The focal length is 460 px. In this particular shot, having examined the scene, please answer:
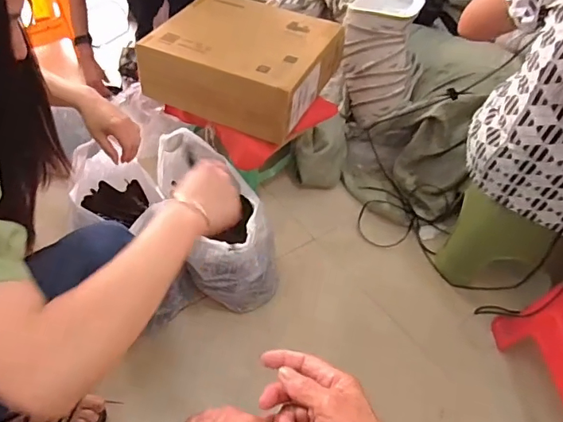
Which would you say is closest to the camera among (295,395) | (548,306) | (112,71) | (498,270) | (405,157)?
(295,395)

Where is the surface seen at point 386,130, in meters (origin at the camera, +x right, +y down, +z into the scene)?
(0.278, -0.223, 1.327)

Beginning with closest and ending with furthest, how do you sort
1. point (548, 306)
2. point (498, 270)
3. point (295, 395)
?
point (295, 395), point (548, 306), point (498, 270)

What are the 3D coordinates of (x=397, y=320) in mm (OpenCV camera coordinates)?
(237, 231, 1038)

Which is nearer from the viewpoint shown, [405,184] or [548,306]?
[548,306]

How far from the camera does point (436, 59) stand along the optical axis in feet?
4.812

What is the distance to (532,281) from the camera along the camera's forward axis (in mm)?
935

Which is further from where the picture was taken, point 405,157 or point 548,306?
point 405,157

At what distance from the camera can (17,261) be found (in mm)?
390

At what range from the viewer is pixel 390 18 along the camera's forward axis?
1348mm

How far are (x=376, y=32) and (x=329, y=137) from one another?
37.7 centimetres

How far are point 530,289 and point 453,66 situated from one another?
745 millimetres

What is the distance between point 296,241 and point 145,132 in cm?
53.2

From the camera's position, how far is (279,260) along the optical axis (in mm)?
1045

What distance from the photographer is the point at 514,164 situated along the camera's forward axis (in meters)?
0.862

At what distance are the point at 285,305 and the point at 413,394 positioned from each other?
303mm

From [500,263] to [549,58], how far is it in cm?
41.2

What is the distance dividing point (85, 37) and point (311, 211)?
90.4cm

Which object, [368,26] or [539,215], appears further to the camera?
[368,26]

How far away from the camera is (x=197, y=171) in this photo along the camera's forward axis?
55.2 cm

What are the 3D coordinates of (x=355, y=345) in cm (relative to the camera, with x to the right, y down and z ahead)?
(15.0, 28.7, 103.8)

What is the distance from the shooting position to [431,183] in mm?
1269

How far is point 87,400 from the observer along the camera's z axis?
2.528ft
